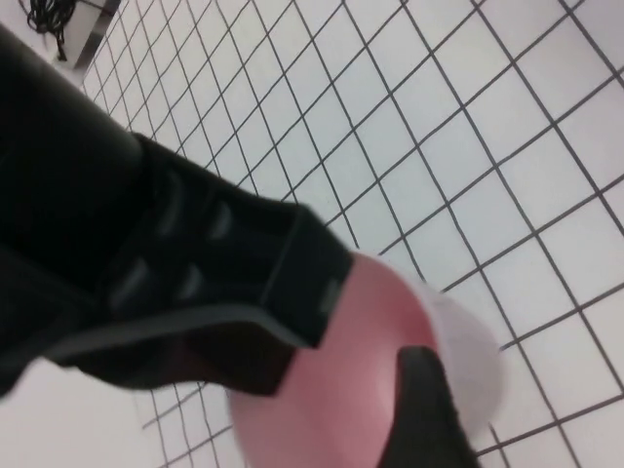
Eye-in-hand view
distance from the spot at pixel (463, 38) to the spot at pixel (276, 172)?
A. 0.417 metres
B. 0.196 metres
B
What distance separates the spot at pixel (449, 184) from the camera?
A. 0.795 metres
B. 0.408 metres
B
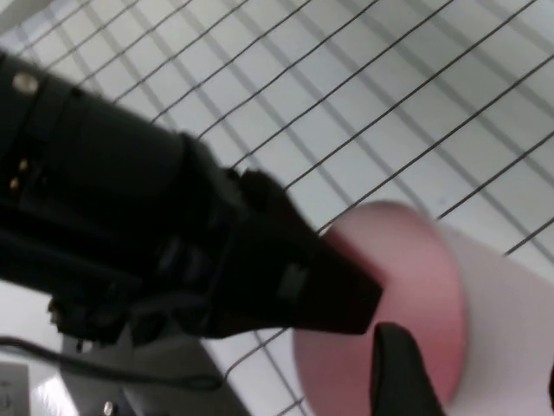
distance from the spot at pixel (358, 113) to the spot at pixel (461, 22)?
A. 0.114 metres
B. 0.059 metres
A
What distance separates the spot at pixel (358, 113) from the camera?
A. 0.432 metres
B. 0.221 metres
A
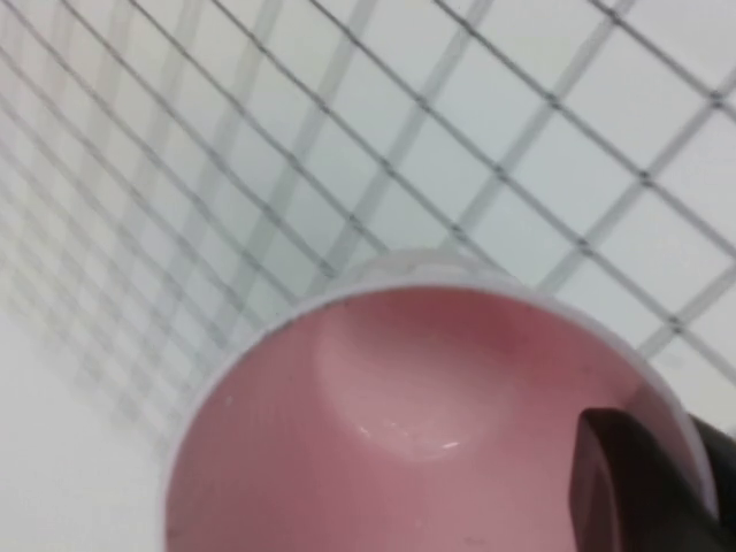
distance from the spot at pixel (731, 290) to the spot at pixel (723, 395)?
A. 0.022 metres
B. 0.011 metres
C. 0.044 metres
C
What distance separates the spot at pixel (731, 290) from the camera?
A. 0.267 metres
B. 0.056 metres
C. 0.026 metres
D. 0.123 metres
A
